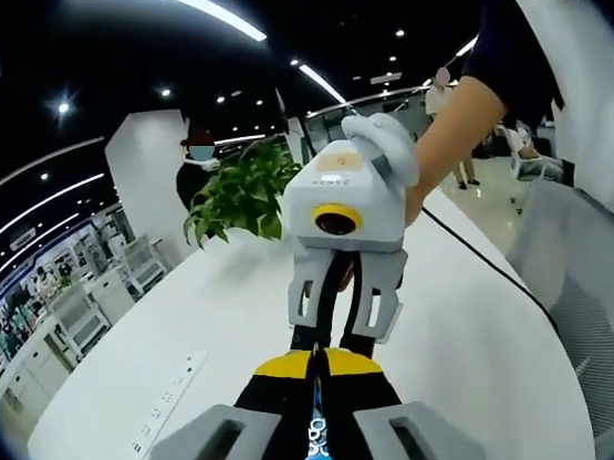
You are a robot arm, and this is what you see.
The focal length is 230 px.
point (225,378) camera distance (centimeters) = 30.0
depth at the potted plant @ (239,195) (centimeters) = 59.6
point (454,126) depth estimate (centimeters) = 18.7
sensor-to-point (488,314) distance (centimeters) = 24.0
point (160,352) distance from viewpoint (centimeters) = 40.0
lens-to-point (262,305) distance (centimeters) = 47.0
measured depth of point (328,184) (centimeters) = 11.6
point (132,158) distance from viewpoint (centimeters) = 244.5
